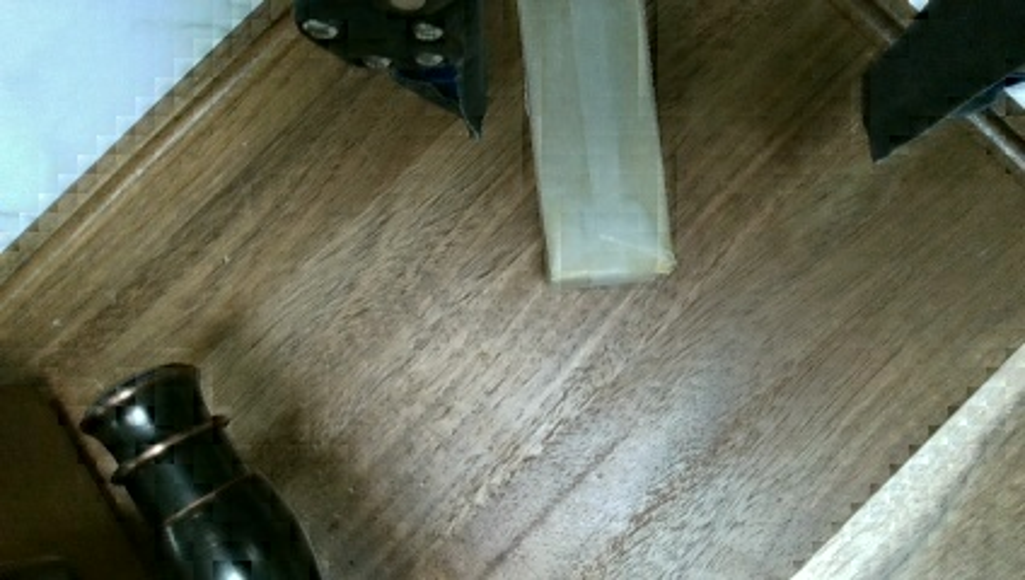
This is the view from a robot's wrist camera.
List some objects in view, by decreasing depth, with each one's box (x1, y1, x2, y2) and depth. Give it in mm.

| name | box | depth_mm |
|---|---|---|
| beige rectangular block | [520, 0, 674, 285] | 188 |
| black glossy bottle | [80, 365, 322, 580] | 146 |

